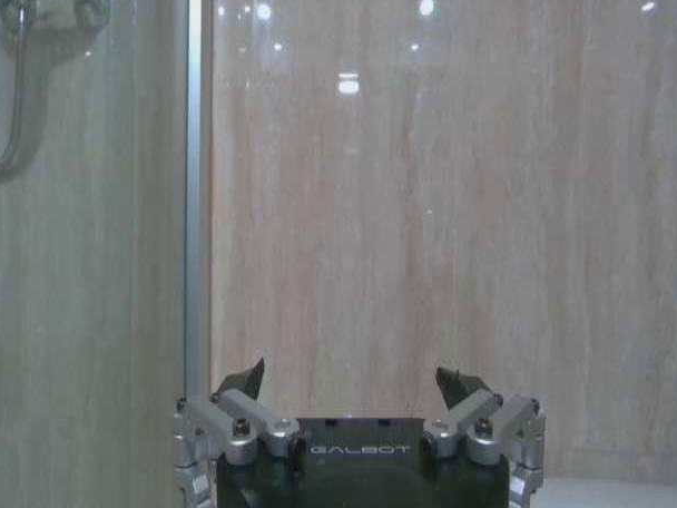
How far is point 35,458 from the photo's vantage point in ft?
1.929

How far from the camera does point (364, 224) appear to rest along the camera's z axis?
629mm

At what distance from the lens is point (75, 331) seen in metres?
0.588

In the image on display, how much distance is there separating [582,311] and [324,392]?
1.474 feet

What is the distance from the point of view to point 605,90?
0.605m

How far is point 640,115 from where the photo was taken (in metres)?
0.601

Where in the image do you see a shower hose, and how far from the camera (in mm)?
(18, 91), 632 mm

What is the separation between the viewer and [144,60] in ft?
2.020

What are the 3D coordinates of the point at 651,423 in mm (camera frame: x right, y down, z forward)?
(518, 211, 587)

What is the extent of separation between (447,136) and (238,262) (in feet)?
1.309

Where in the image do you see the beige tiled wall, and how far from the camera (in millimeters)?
[445,214], 621 millimeters

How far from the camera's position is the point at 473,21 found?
2.035 ft

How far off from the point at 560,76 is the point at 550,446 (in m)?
0.466

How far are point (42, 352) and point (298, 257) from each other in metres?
0.460

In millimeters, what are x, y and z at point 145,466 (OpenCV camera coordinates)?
(-291, 240, 534)

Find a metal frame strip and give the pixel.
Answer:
[198, 179]

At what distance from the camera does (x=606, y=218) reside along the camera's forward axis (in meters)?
0.603
